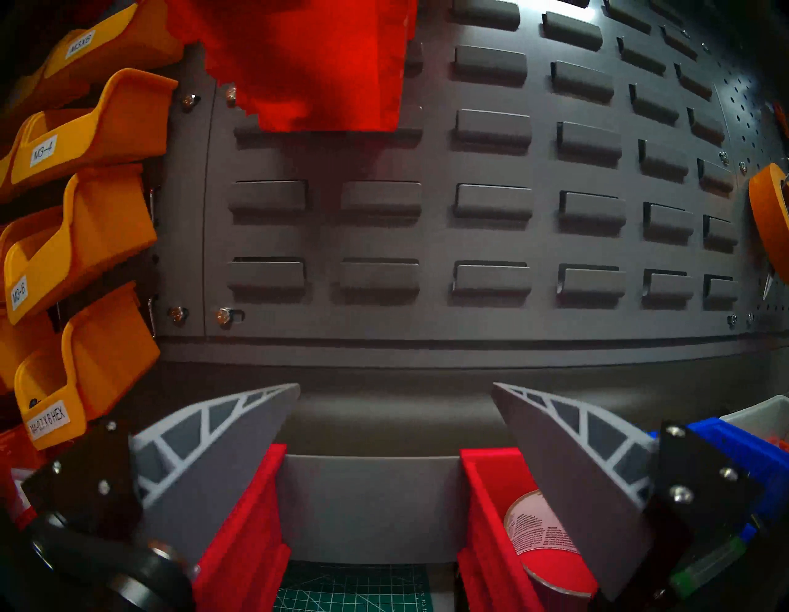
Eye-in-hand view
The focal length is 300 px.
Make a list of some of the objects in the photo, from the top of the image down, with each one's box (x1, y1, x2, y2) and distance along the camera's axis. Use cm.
- red plastic bin: [193, 444, 291, 612]; 10.8 cm
- red plastic bin: [458, 448, 545, 612]; 11.4 cm
- green cutting mat: [273, 561, 433, 612]; 21.7 cm

